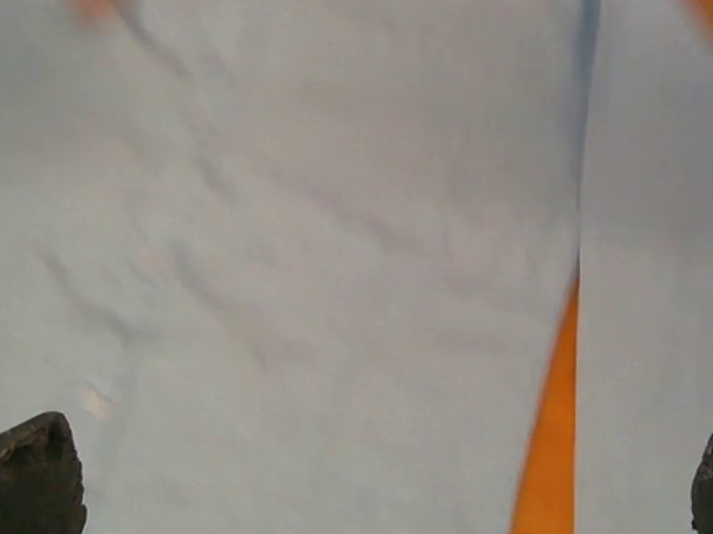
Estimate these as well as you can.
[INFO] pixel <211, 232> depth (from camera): 36.2 cm.
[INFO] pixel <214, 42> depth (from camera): 39.8 cm.
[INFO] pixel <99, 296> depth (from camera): 36.8 cm.
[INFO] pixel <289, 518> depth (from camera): 31.2 cm.
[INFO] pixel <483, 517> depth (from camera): 29.1 cm.
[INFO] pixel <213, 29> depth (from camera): 40.1 cm.
